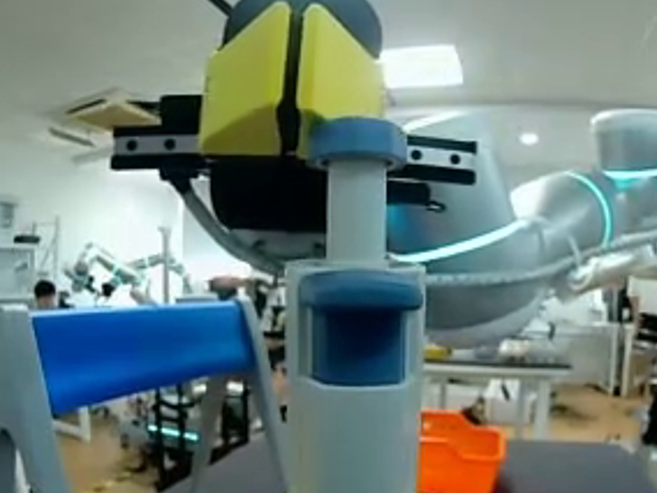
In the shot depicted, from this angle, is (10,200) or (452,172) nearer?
(452,172)

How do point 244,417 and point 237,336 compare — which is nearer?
point 237,336

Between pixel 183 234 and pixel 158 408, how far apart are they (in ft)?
14.421

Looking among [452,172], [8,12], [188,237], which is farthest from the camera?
[188,237]

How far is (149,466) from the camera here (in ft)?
8.172

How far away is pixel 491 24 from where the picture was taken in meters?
2.686

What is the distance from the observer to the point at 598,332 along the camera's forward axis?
181.75 inches

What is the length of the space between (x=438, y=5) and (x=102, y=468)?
3.260 meters

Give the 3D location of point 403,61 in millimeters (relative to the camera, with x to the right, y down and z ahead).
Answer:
(496, -1278, 3174)

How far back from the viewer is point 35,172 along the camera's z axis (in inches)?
181.21

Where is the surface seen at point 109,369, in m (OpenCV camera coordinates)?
(-0.158, 0.084, 0.321)

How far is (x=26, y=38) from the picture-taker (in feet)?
8.319

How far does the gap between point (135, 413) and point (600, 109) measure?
4.333 m

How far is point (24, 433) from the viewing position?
0.237 meters

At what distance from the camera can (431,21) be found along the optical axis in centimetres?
273.6

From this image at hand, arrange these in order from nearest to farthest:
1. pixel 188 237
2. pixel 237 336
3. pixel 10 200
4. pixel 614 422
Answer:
pixel 237 336
pixel 614 422
pixel 10 200
pixel 188 237

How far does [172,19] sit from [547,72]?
8.457 feet

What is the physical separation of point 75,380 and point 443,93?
398.3 centimetres

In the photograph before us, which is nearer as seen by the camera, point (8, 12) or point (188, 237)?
point (8, 12)

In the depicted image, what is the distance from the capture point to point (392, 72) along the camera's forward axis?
11.076 feet

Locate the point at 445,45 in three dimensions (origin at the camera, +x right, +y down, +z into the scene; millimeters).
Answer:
(752, -1360, 3021)

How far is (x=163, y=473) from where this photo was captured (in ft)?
7.206

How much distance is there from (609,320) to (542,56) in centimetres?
295.5
